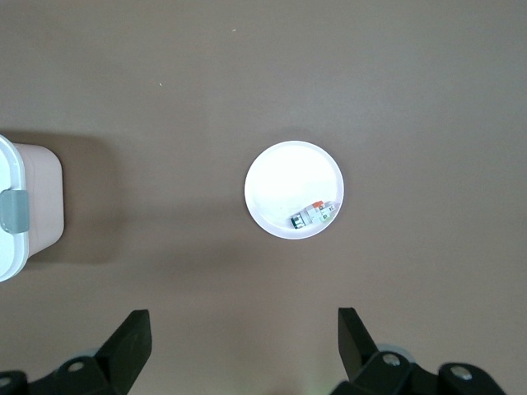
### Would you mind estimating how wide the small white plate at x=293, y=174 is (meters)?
roughly 0.188 m

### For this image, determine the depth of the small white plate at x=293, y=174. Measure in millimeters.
roughly 612 mm

